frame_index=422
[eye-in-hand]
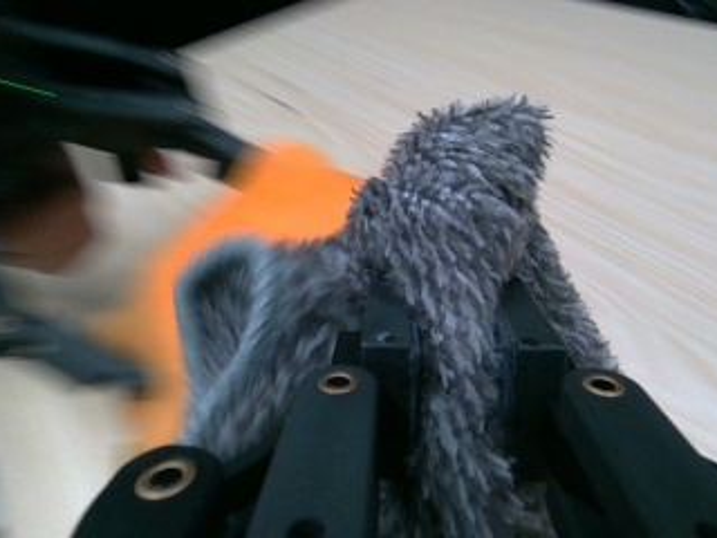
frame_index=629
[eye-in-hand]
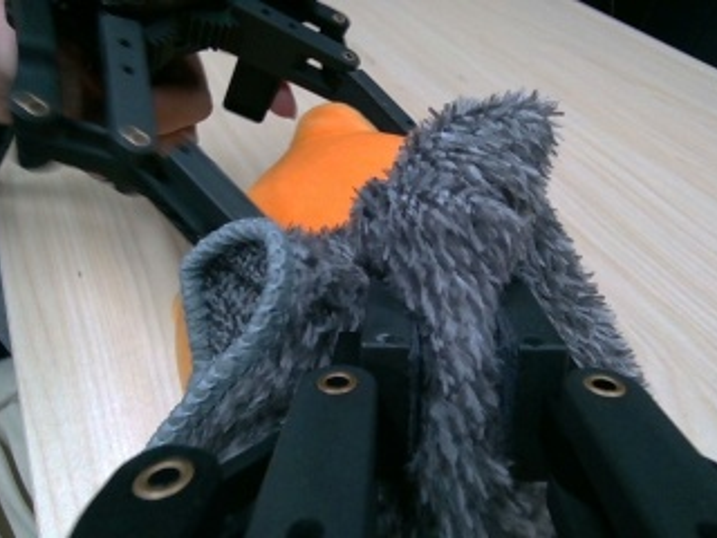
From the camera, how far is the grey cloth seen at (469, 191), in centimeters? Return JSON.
{"value_cm": 8}

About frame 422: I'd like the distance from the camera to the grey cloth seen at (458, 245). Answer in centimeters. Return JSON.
{"value_cm": 8}

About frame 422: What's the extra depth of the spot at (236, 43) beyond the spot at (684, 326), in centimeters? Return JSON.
{"value_cm": 33}

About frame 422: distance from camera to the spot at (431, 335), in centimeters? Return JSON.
{"value_cm": 8}

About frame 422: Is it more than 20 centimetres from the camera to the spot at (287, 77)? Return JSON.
{"value": true}

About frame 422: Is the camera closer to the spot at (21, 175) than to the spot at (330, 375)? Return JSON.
{"value": false}

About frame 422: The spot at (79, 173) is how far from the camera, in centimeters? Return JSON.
{"value_cm": 19}

